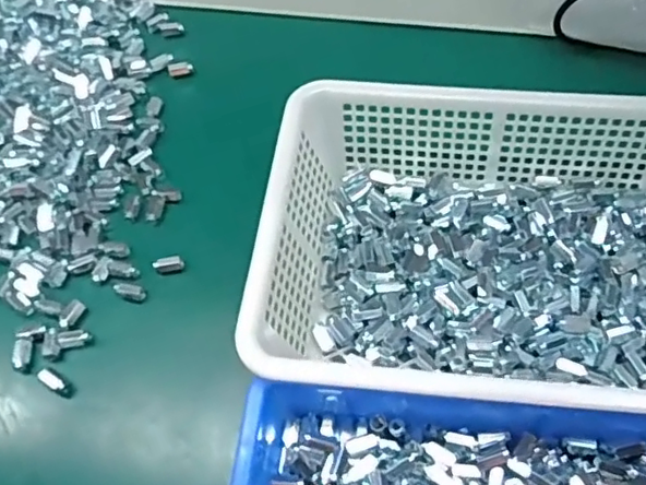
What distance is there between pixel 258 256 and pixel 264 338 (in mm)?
54

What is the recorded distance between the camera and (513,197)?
1.677 ft

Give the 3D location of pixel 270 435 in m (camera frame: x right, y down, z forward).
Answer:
(-0.034, 0.130, 0.438)

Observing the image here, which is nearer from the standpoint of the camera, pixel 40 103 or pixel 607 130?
pixel 607 130

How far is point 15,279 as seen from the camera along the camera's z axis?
53.0cm

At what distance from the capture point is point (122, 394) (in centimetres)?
48.5

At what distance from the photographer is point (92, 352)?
0.501 m

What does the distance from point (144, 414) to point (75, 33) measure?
1.243 feet

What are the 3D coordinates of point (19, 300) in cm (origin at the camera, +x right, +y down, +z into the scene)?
(-23.2, 4.5, 52.2)

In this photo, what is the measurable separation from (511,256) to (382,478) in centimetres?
19.7

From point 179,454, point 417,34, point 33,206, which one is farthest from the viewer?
point 417,34

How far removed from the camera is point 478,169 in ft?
1.698

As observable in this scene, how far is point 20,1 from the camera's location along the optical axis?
2.145 ft

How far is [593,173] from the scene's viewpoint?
500 mm

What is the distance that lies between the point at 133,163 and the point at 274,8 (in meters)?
0.209

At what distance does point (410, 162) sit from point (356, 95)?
7.4cm

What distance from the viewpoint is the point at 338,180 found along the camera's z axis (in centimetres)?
53.4

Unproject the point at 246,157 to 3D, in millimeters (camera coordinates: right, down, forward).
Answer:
(-65, -74, 577)

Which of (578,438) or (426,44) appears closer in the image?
(578,438)

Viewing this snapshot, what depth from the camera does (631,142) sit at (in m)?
0.476

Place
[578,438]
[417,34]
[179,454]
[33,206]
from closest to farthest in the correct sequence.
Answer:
[578,438]
[179,454]
[33,206]
[417,34]

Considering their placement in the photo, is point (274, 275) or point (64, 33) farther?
point (64, 33)

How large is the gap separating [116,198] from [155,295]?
9.7 centimetres
